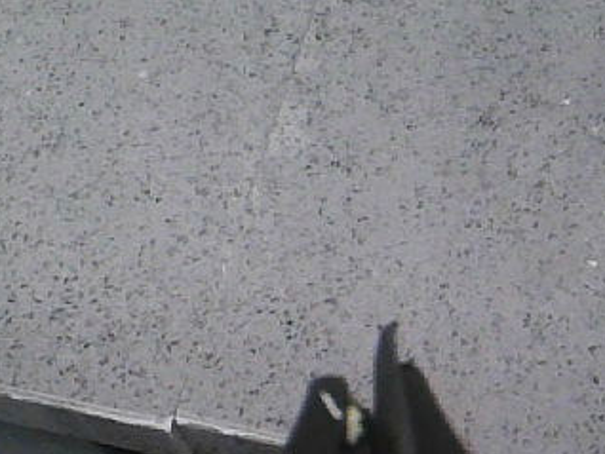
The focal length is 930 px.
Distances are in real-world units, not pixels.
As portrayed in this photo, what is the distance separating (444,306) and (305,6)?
0.154 metres

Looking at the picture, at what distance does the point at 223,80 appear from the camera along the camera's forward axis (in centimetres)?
39.1

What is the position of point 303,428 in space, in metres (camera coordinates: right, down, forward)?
(0.000, 0.021, 0.098)

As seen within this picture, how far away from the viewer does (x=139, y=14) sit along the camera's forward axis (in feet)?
1.358

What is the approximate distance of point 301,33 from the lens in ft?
1.315

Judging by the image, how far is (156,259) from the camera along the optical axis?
0.354m

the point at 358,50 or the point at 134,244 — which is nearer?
the point at 134,244

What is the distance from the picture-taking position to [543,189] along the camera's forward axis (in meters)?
0.355

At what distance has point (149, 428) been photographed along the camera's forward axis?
1.065 feet

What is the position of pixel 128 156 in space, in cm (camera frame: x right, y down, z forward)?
(-6.9, -2.8, 37.7)

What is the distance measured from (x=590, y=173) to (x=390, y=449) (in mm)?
285

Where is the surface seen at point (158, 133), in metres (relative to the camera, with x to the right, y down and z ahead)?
(-0.058, -0.038, 0.381)

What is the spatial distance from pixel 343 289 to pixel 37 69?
0.168 m

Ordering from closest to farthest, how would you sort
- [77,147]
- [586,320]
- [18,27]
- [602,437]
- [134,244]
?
[602,437], [586,320], [134,244], [77,147], [18,27]

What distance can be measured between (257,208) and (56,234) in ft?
0.252

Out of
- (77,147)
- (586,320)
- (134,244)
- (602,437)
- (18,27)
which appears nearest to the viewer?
(602,437)

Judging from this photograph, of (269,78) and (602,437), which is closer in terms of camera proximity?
(602,437)

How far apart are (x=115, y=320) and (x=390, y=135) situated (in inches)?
5.01

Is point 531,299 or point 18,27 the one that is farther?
point 18,27

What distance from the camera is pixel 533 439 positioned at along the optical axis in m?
0.308

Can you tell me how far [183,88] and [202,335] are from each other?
11.2 centimetres

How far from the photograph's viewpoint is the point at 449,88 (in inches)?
15.01

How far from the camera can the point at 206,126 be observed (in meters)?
0.381
